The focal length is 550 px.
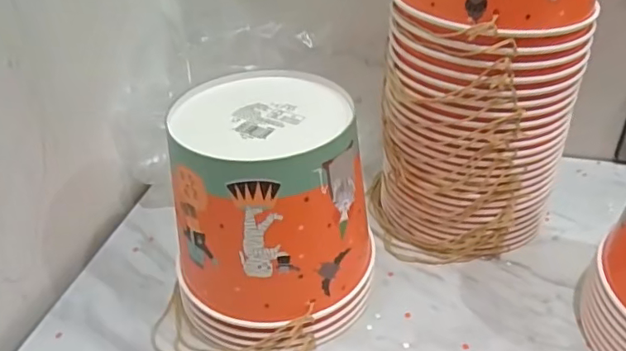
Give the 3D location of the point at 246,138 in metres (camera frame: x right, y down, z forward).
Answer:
(-0.045, -0.025, 0.375)

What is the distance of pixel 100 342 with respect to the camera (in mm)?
437

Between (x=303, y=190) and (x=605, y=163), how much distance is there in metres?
0.415

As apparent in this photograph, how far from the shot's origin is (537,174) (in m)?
0.451

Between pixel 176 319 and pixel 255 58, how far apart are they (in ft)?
0.816

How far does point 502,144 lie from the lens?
42.1 centimetres

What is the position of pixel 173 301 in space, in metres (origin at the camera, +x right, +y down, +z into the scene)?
(-0.116, 0.106, 0.467)

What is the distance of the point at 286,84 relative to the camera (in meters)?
0.427

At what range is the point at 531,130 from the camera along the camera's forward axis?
16.43 inches

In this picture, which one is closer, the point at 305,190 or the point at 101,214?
the point at 305,190

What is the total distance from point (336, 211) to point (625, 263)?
0.203m

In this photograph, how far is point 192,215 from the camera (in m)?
0.378

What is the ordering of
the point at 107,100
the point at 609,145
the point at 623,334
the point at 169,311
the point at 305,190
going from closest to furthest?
the point at 305,190 → the point at 623,334 → the point at 169,311 → the point at 107,100 → the point at 609,145

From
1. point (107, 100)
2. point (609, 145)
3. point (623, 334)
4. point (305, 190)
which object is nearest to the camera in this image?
point (305, 190)

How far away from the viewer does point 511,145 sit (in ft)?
1.399

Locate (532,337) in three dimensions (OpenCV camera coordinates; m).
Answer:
(0.173, 0.128, 0.418)

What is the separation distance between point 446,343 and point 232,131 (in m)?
0.229

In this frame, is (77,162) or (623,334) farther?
(77,162)

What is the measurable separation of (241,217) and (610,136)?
1.463ft

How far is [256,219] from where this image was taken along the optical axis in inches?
14.10

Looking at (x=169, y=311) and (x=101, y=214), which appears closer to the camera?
(x=169, y=311)

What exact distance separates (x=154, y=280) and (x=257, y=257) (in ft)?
0.517

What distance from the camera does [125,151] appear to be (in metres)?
0.560
